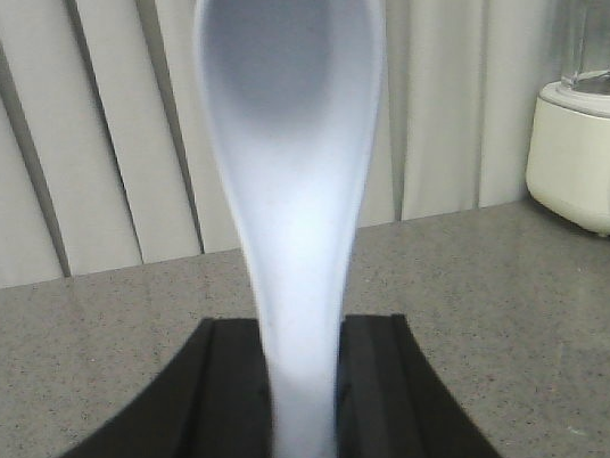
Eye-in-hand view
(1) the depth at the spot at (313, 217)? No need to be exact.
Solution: That's 12 centimetres.
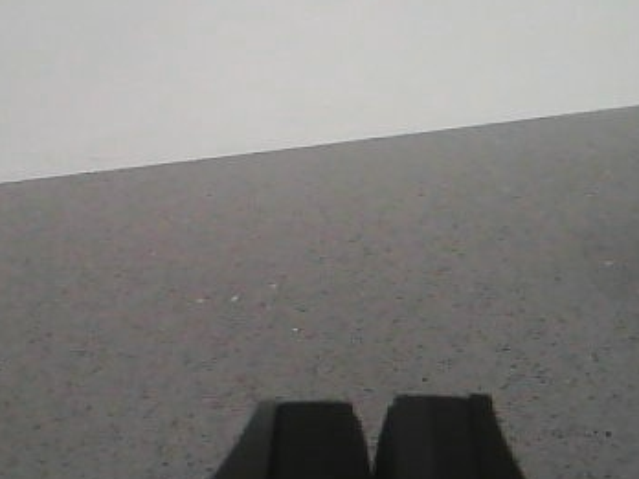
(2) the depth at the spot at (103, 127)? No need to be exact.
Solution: That's 69 centimetres.
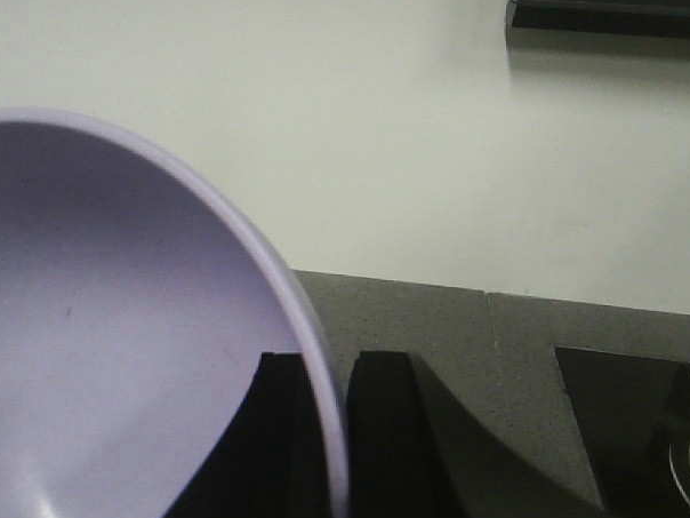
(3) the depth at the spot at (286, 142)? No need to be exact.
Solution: That's 64 centimetres.
